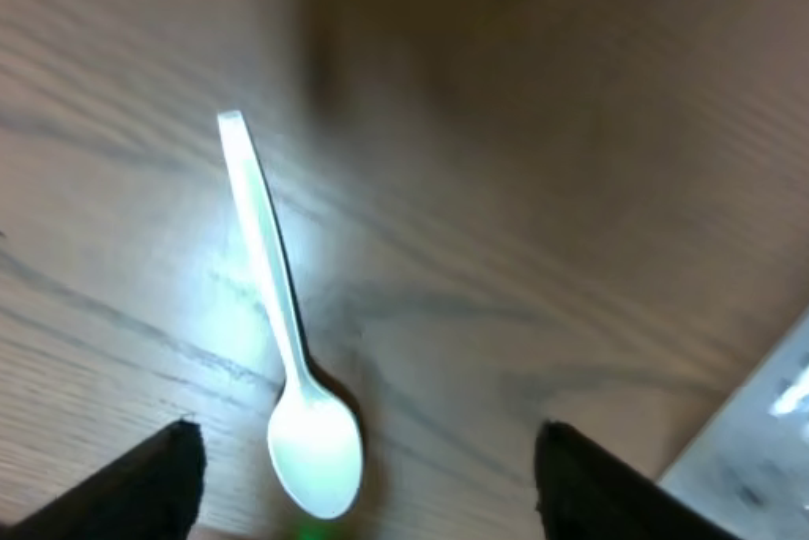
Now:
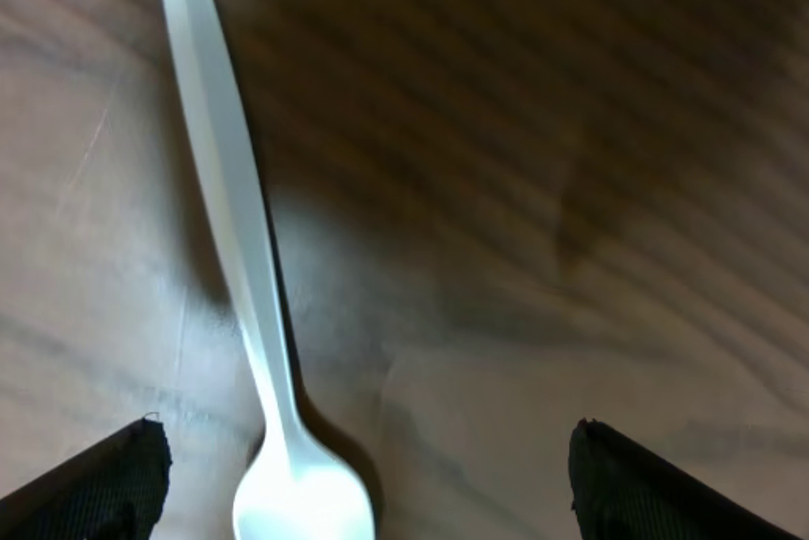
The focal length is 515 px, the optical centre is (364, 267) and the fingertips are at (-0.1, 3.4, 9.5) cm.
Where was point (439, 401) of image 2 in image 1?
[394, 353]
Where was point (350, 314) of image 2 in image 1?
[333, 300]
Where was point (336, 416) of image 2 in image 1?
[329, 366]
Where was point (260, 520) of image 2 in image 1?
[286, 444]
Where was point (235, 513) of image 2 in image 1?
[269, 441]
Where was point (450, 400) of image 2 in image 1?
[401, 352]
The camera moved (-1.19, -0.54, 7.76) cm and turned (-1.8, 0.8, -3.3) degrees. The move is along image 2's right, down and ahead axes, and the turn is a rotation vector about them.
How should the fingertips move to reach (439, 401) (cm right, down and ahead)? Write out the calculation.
Match in image 1: (394, 353)
Lens distortion: small
With the camera's turn undone = (394, 353) rotated by (1.8, -0.8, 3.3) degrees = (382, 338)
Disparity in y = 338 - 401 = -63 px
Pixels from centre = 338 - 267 = 71 px
Depth = (focal length * move down - pixels from centre * move ahead) / disparity = (515 * (-0.54) - 71 * 7.76) / (-63) = (-278.1 - 550.96) / (-63) = -829.06 / (-63) = 13.2 cm
Right of the camera = (x - centre x) * depth / focal length = (439 - 364) * 13.2 / 515 = 1.9 cm
Down from the camera = (y - centre y) * depth / focal length = (401 - 267) * 13.2 / 515 = 3.4 cm
From the fingertips = (right, down, depth) - fingertips = (1.9, 3.4, 13.2) - (-0.1, 3.4, 9.5) = (2.0, 0.0, 3.7) cm
Between the fingers? no
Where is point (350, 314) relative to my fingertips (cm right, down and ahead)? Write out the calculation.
Match in image 1: (333, 300)
Lens distortion: small
With the camera's turn undone = (333, 300) rotated by (1.8, -0.8, 3.3) degrees = (324, 282)
Disparity in y = 282 - 314 = -32 px
Pixels from centre = 282 - 267 = 15 px
Depth = (focal length * move down - pixels from centre * move ahead) / disparity = (515 * (-0.54) - 15 * 7.76) / (-32) = (-278.1 - 116.4) / (-32) = -394.5 / (-32) = 12.3 cm
Right of the camera = (x - centre x) * depth / focal length = (350 - 364) * 12.3 / 515 = -0.3 cm
Down from the camera = (y - centre y) * depth / focal length = (314 - 267) * 12.3 / 515 = 1.1 cm
From the fingertips = (right, down, depth) - fingertips = (-0.3, 1.1, 12.3) - (-0.1, 3.4, 9.5) = (-0.2, -2.3, 2.8) cm
Between the fingers? no
